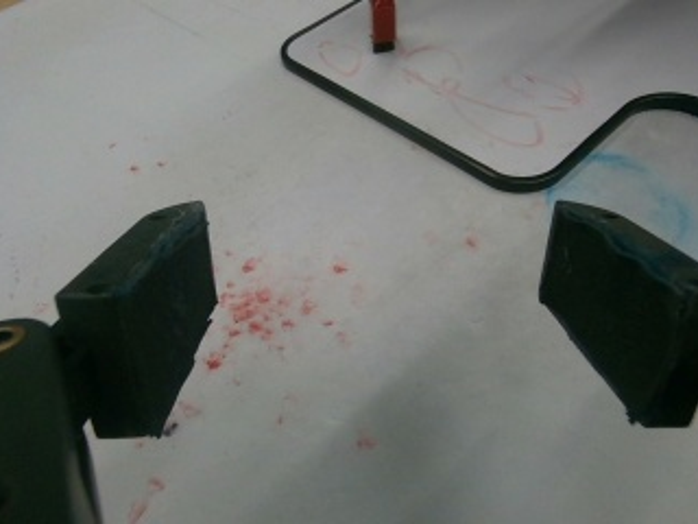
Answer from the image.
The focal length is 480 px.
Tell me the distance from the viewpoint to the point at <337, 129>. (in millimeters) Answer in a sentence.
In camera coordinates, the point at <337, 129> has a depth of 205 mm.
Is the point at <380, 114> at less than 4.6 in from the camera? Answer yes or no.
No.
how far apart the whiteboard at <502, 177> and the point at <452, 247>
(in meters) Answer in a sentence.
Taking depth into account, the whiteboard at <502, 177> and the point at <452, 247> are 0.034 m apart.
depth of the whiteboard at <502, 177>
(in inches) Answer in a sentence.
Relative to the camera, the whiteboard at <502, 177> sits at a depth of 6.7 in.
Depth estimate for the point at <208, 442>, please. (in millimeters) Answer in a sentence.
From where the picture was taken, the point at <208, 442> is about 132 mm away.
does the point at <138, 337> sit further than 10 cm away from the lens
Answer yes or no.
No.
